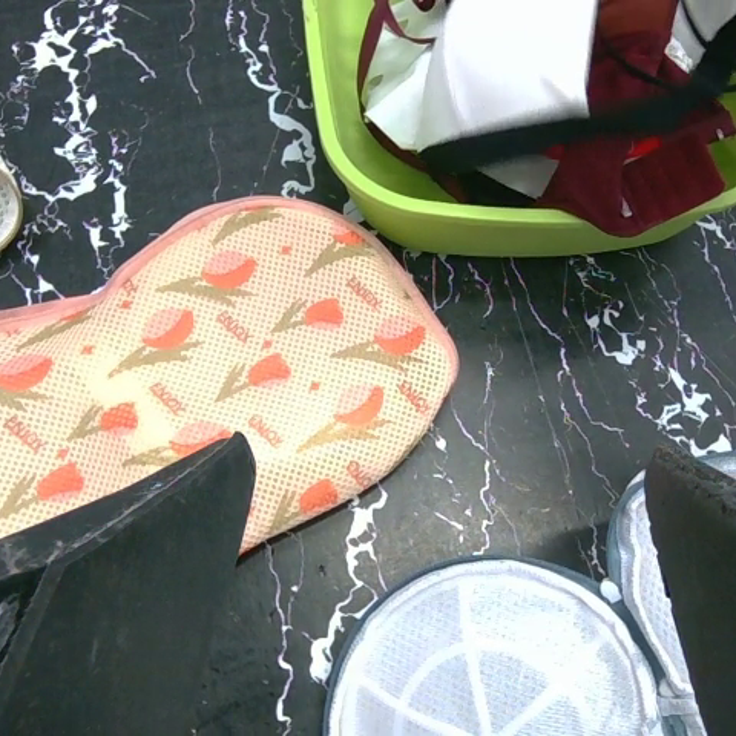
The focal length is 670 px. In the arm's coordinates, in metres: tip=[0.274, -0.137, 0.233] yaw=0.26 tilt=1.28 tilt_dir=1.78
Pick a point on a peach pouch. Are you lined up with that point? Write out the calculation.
Peach pouch: pixel (261, 330)
Going straight down, the gripper lands at: (386, 571)
Offset right in the image ≈ -0.076 m
Offset up in the image ≈ 0.124 m
Image right, in the arm's axes = (cos(yaw), sin(yaw)) = (cos(0.26), sin(0.26)) = (0.966, 0.257)
Image up, in the arm's axes = (-sin(yaw), cos(yaw)) = (-0.257, 0.966)
Move = offset right · image right + offset up · image up = -0.076 · (0.966, 0.257) + 0.124 · (-0.257, 0.966) = (-0.105, 0.100) m
New position = tip + move = (0.274, -0.137) + (-0.105, 0.100) = (0.169, -0.037) m
Length of the move = √((-0.105)² + 0.100²) = 0.145 m
Lined up (within 0.02 m)? 0.145 ≥ 0.02, so no
